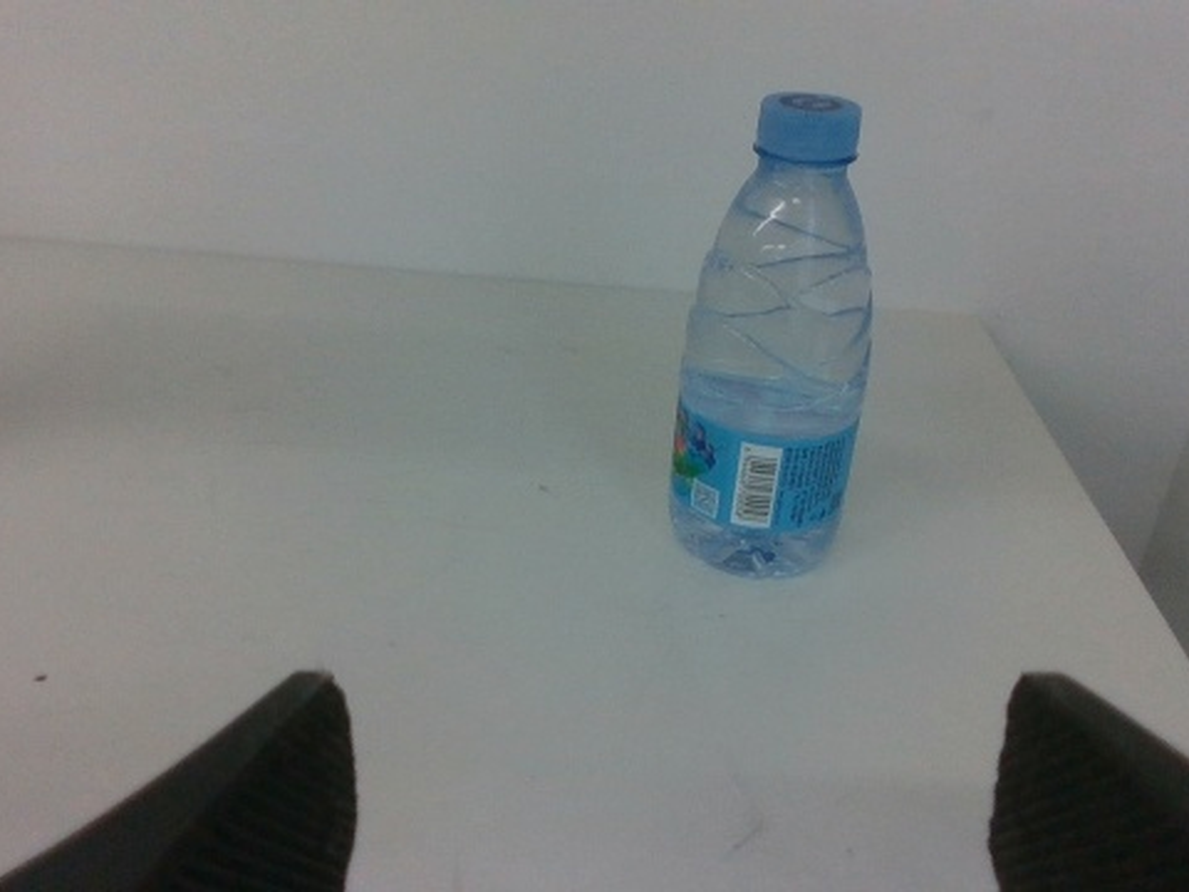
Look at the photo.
If the bottle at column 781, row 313 and the blue cap at column 808, row 125 were both measured, the longer would be the bottle.
The direction the bottle must move sideways to be horizontally centred in the image is left.
Sliding the blue cap at column 808, row 125 over to the bottle would move it in the image in this vertical direction: down.
the way the blue cap at column 808, row 125 has to move sideways to be horizontally centred in the shot: left.
